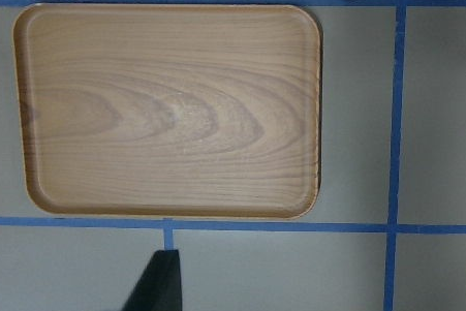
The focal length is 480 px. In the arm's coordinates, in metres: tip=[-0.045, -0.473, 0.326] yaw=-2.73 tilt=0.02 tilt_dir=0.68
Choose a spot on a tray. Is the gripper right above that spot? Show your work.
Tray: at (176, 110)
Where the gripper would land: (308, 105)
Gap right in the image ≈ -0.137 m
Gap up in the image ≈ -0.002 m
Image right, in the arm's axes = (cos(yaw), sin(yaw)) = (cos(-2.73), sin(-2.73)) = (-0.916, -0.400)
Image up, in the arm's axes = (-sin(yaw), cos(yaw)) = (0.400, -0.916)
Move = gap right × image right + gap up × image up = -0.137 × (-0.916, -0.400) + (-0.002) × (0.400, -0.916) = (0.125, 0.057) m
Target = tip + move = (-0.045, -0.473) + (0.125, 0.057) = (0.080, -0.416) m
Length of the move = √(0.125² + 0.057²) = 0.137 m
Lined up (within 0.02 m)? 0.137 ≥ 0.02, so no
